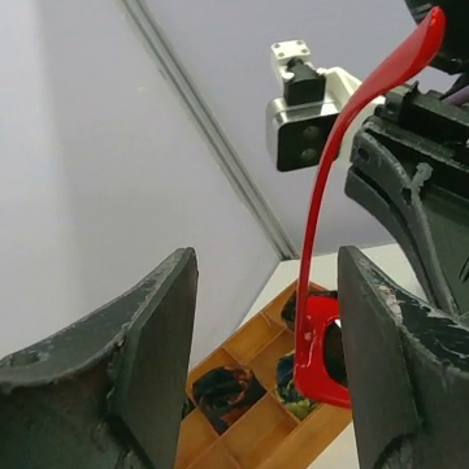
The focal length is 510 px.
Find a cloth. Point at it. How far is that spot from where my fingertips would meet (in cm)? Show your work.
Where the fingertips would meet: pixel (264, 256), depth ≈ 14.9 cm
Cloth: pixel (229, 390), depth ≈ 68.4 cm
Forward = object depth - fingertip depth = 68.4 - 14.9 = 53.5 cm
Right of the fingertips ≈ -5.7 cm
Down from the fingertips ≈ 25.0 cm
Distance = √(forward² + right² + down²) = √(53.5² + (-5.7)² + 25.0²) = 59.3 cm
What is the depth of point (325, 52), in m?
0.82
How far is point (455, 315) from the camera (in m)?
0.21
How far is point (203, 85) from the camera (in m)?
0.96
